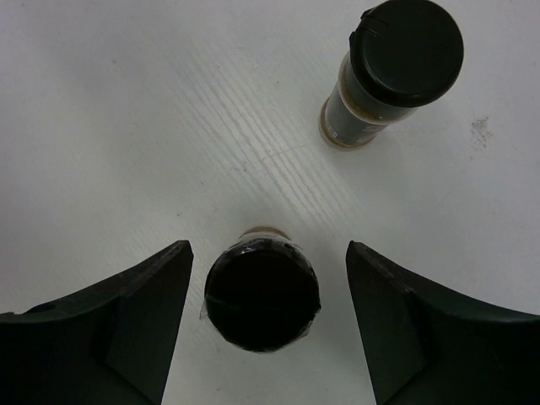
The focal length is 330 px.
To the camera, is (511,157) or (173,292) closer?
(173,292)

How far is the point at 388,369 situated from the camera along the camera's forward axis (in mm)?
95

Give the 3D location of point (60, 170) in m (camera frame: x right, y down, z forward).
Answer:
(-0.139, -0.020, 0.222)

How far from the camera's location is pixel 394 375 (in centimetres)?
9.0

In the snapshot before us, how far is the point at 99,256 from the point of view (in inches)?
8.69

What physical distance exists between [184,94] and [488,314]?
20.8 centimetres

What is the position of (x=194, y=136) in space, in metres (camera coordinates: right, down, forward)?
(-0.048, -0.043, 0.222)

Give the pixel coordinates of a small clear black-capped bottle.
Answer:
(263, 297)

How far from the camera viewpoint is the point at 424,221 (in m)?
0.219

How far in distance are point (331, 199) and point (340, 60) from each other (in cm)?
9.4

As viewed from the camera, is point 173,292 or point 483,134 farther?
point 483,134

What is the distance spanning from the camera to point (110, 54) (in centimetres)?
22.3

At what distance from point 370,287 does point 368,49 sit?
83 mm

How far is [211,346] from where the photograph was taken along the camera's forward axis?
219 mm

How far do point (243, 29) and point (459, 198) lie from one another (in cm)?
18.4

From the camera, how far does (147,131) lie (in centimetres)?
22.2

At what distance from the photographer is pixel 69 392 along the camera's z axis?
6.7 cm

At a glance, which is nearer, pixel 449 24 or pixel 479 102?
pixel 449 24
